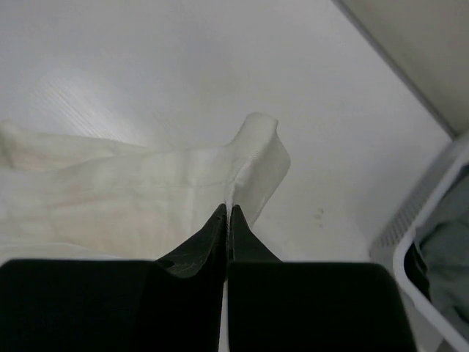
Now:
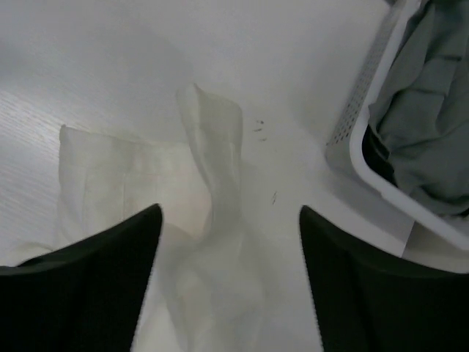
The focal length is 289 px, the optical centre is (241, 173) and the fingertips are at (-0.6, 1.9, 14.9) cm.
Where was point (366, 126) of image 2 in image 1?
[411, 242]
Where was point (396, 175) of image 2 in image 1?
[430, 290]
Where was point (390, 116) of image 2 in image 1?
[434, 239]
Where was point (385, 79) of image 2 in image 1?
[434, 210]
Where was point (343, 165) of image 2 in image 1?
[384, 265]
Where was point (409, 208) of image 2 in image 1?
[438, 324]
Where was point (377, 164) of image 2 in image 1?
[414, 275]
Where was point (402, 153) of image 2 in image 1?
[441, 272]
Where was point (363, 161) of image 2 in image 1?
[403, 270]
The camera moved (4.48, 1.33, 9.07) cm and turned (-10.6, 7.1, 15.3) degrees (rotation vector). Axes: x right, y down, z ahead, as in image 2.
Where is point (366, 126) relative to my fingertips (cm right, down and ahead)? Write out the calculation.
Match in image 1: (411, 242)
Lens distortion: small, but the point shifts too little to triangulate reliably
Depth by eye ≈ 28.8 cm
Right of the camera ≈ 12.6 cm
Down from the camera ≈ -4.8 cm
From the fingertips = (right, down, depth) - fingertips = (12.6, -4.8, 28.8) - (-0.6, 1.9, 14.9) = (13.2, -6.7, 13.9) cm
Would the fingertips close on that exact spot? no
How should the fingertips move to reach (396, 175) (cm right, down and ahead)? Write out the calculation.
Match in image 1: (430, 290)
Lens distortion: small
Without the rotation = (430, 290) rotated by (10.6, -7.1, -15.3) degrees = (391, 183)
Parallax in y = 183 - 175 = 8 px, too small to triangulate
Depth by eye ≈ 32.4 cm
Right of the camera ≈ 17.6 cm
Down from the camera ≈ 0.2 cm
From the fingertips = (right, down, depth) - fingertips = (17.6, 0.2, 32.4) - (-0.6, 1.9, 14.9) = (18.2, -1.7, 17.5) cm
Would the fingertips close on that exact spot? no
